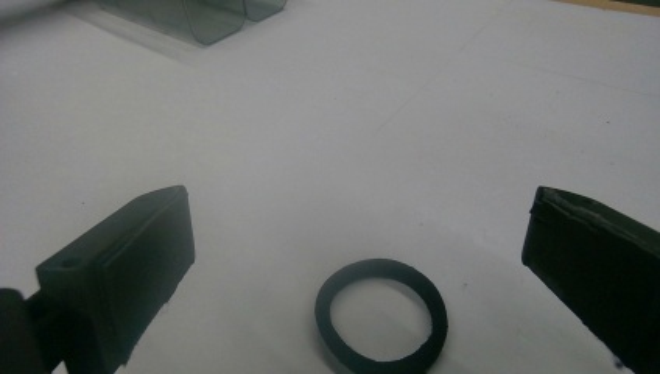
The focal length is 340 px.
Operator: Tell me the distance from the viewpoint to the point at [256, 287].
Options: 25.8cm | 13.8cm
Robot: 13.8cm
Operator: How much deeper does the point at [561, 33] sit in the image than the point at [463, 197]?
Options: 3.4cm | 1.8cm | 12.1cm | 6.4cm
Robot: 12.1cm
Operator: What's the distance to the point at [567, 220] from the camera position?
Options: 7.4cm | 3.7cm | 1.9cm
Robot: 7.4cm
Operator: Tell me the distance between the camera and the point at [617, 318].
Options: 3.5cm | 6.5cm | 1.8cm
Robot: 6.5cm
Operator: Report the depth value at the point at [245, 164].
Options: 9.5cm | 18.8cm | 6.7cm | 13.4cm
Robot: 18.8cm
Operator: Estimate depth: the point at [242, 197].
Options: 4.4cm | 10.9cm | 17.2cm | 6.9cm
Robot: 17.2cm
